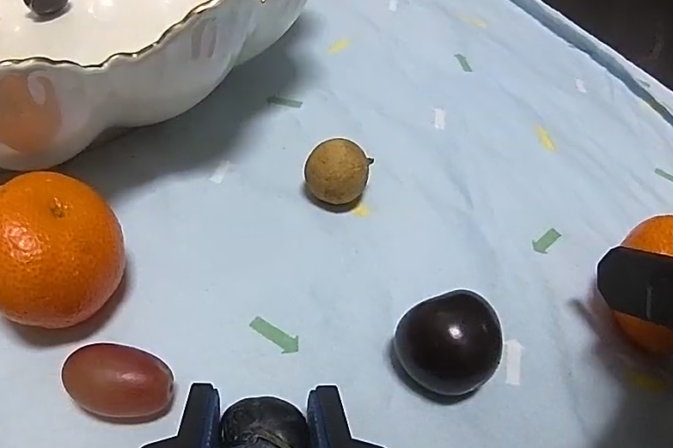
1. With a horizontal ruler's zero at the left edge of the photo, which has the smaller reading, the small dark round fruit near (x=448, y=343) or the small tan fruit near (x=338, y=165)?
the small tan fruit
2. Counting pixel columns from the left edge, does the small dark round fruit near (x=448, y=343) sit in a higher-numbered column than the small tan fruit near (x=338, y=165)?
yes
